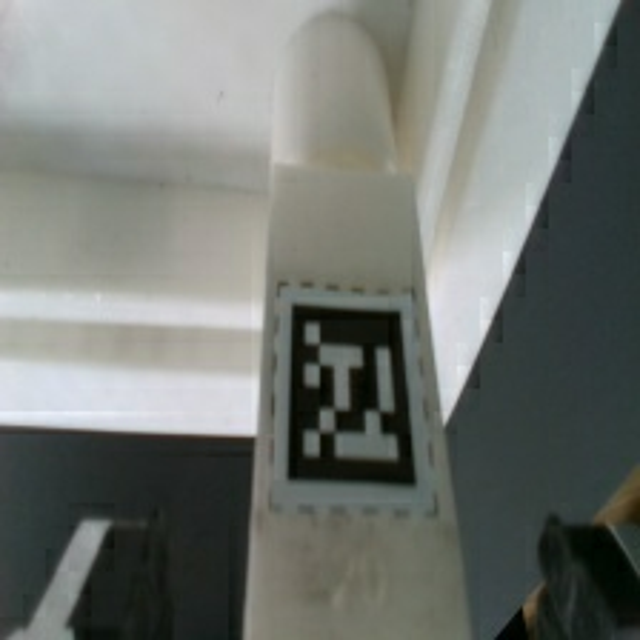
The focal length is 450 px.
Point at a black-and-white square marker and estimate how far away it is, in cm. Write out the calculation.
Pixel: (350, 418)
Edges: (274, 396), (420, 400)
Apparent span = √((420 - 274)² + (400 - 396)²) = 146 px
Actual span ≈ 2.5 cm
Depth = focal length × actual span / apparent span = 450 × 2.5 / 146 = 7.7 cm
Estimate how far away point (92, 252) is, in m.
0.124
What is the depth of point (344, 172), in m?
0.096
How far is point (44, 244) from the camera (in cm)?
12.2
